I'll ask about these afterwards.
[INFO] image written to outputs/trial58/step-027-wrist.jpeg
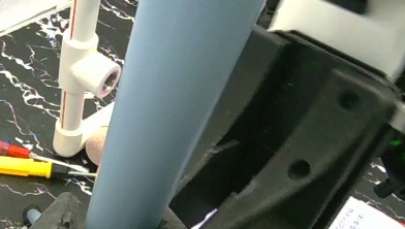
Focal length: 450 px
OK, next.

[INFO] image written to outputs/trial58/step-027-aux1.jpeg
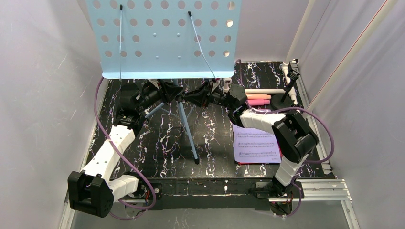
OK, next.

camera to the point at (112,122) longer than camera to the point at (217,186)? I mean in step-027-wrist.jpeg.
nope
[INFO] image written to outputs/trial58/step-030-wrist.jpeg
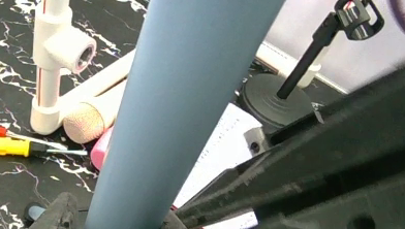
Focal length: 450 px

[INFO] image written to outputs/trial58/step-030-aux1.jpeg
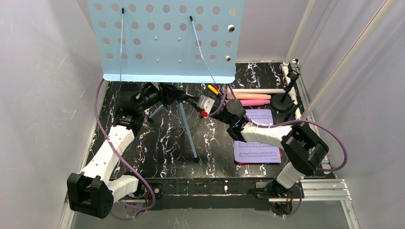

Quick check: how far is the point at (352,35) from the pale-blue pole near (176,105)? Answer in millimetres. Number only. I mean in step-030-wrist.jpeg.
513
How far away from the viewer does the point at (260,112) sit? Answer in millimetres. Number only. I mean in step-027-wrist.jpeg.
211
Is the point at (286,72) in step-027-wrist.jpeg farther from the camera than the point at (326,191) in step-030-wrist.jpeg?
yep
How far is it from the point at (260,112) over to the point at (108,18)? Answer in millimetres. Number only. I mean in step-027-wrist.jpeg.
617
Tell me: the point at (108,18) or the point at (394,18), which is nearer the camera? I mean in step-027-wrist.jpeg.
point at (394,18)
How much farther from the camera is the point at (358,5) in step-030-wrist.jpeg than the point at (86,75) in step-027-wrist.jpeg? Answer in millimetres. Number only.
133
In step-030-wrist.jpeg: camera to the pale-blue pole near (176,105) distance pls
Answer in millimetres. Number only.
79
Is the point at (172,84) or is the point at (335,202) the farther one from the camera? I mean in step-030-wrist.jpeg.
point at (335,202)
